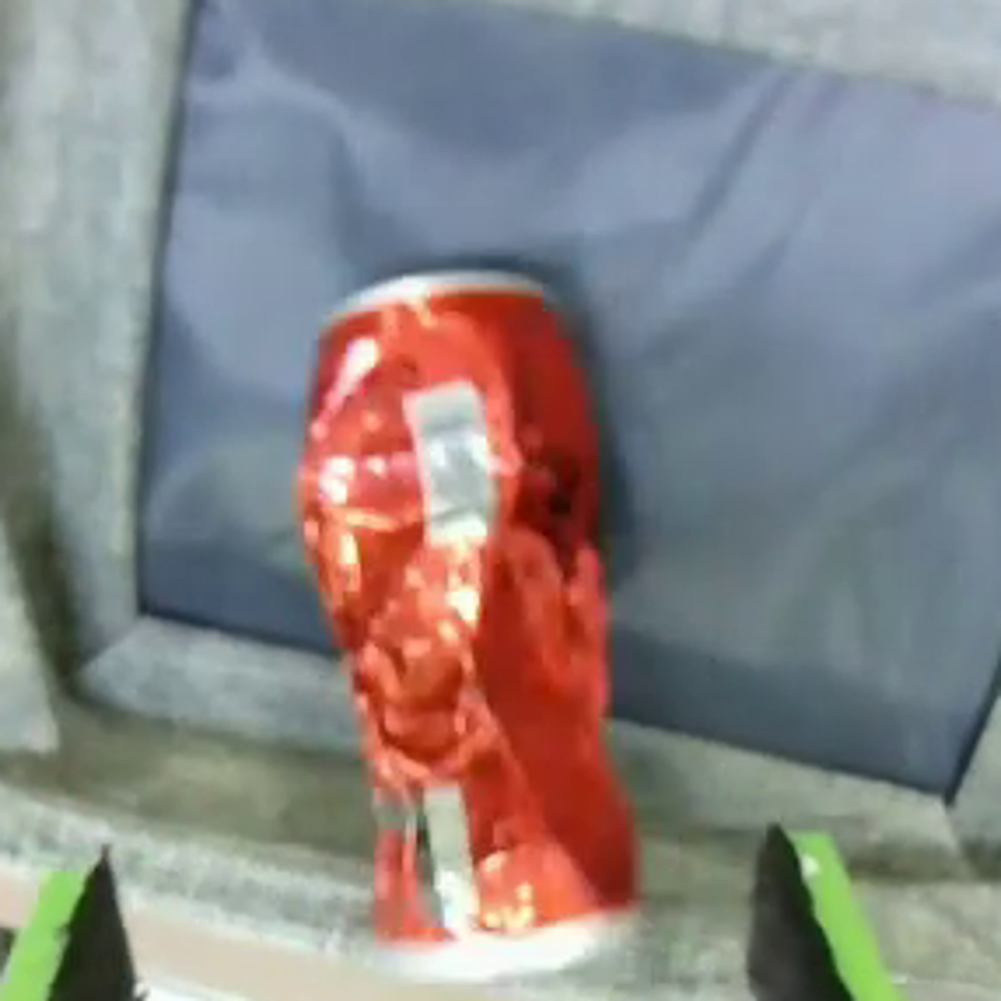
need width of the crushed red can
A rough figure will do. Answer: 5cm or so.
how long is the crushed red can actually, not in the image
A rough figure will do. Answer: I'd put the crushed red can at 12cm.
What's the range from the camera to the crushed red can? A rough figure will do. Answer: Somewhere near 23cm.
